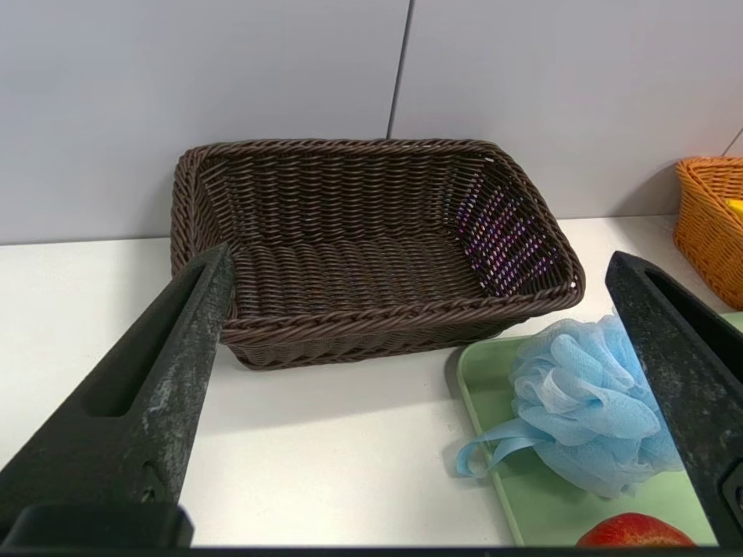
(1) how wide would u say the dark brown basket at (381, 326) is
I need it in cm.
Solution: ~18.9cm.
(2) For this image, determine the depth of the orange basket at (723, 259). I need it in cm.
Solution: ~51.0cm.
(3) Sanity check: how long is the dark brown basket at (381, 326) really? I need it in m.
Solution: ~0.296m.
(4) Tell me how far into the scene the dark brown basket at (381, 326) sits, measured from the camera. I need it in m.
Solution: ~0.325m.
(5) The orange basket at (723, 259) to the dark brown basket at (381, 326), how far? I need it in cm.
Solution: ~40.0cm.
